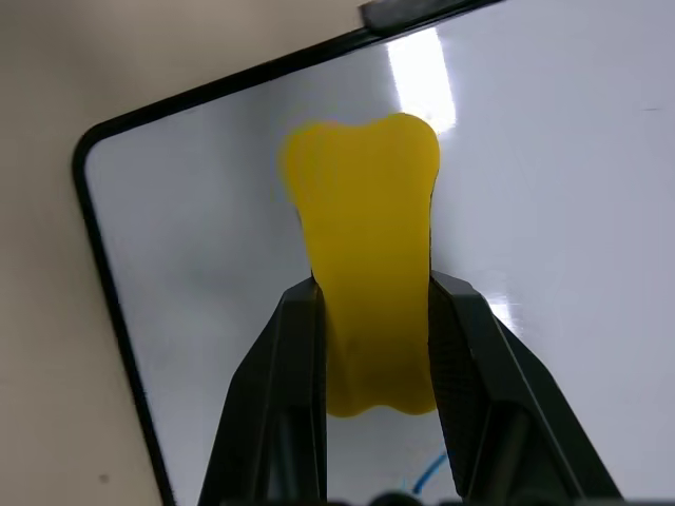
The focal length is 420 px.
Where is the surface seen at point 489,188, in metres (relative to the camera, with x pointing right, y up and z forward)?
(0.041, 0.017, 0.108)

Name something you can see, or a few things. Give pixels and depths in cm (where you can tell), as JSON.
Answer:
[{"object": "yellow eraser", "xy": [363, 242], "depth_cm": 8.9}, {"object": "drawings", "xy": [434, 471]}]

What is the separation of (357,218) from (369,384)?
37mm

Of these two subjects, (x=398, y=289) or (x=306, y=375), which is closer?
(x=306, y=375)

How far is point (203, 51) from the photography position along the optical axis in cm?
11.5

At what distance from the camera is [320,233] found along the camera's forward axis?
0.294 ft

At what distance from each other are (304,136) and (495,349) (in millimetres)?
56

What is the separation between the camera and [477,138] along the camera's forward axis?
0.350 feet

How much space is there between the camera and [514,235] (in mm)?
109

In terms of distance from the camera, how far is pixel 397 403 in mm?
93

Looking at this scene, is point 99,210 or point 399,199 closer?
point 399,199

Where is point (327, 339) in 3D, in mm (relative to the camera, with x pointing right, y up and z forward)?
(-1, -19, 89)

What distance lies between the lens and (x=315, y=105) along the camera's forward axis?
0.369 feet

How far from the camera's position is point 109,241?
0.412 ft

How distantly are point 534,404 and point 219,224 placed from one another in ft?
0.294

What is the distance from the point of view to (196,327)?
12.6 cm
